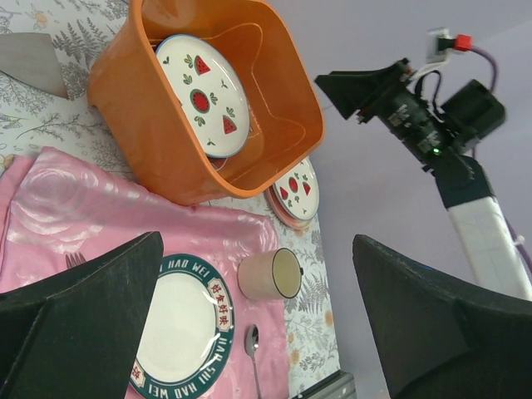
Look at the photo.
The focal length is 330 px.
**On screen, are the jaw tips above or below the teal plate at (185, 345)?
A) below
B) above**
B)

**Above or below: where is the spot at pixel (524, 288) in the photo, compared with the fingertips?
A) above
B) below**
B)

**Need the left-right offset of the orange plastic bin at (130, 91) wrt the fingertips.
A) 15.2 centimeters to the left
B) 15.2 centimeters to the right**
A)

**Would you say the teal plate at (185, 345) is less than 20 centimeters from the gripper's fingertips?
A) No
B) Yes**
A)

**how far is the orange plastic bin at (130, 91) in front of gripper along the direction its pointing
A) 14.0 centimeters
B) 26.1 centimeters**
B)

